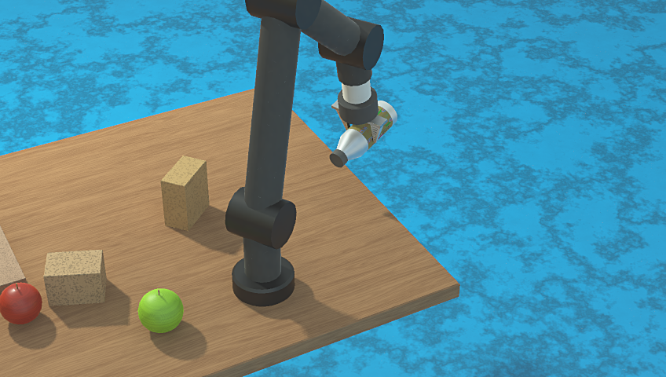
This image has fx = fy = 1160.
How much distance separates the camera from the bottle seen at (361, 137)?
199 cm
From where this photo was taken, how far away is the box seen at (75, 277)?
178 cm
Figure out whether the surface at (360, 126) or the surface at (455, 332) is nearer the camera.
The surface at (360, 126)
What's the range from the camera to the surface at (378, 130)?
197 cm
